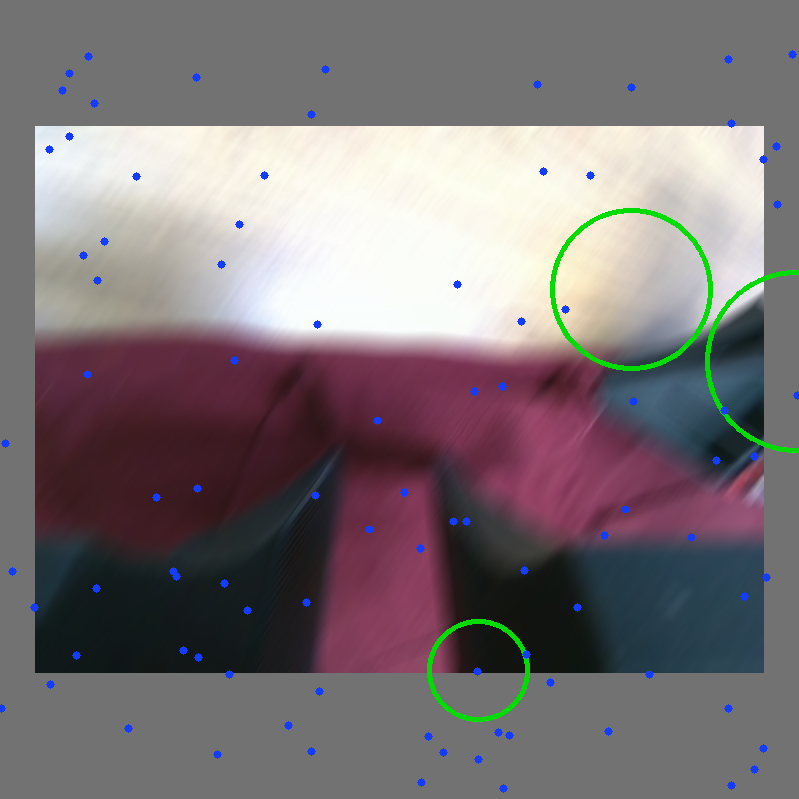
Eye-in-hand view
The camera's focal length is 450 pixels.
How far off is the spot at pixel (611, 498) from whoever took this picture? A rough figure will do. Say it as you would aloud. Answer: two hundred seventy-six millimetres
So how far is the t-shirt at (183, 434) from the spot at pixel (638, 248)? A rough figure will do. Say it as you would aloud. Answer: two hundred fifty-one millimetres
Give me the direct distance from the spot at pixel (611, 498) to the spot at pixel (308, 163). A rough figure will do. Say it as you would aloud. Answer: two hundred fifty millimetres
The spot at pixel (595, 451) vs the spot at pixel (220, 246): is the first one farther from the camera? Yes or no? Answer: yes
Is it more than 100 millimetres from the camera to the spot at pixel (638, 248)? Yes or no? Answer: yes
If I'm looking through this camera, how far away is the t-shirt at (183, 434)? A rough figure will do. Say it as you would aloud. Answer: one hundred twenty-eight millimetres
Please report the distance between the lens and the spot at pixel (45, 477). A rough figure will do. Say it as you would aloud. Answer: one hundred eleven millimetres
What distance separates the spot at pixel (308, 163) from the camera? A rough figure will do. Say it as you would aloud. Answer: one hundred forty-one millimetres
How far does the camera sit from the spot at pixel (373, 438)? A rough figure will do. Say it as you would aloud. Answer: one hundred fifty-one millimetres
